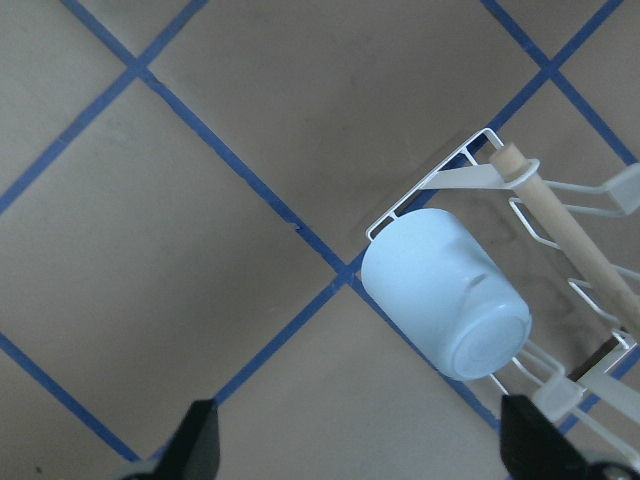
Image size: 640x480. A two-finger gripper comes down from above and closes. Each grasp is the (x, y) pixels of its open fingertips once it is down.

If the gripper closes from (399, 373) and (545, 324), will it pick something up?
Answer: Yes

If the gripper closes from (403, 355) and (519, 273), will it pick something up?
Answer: Yes

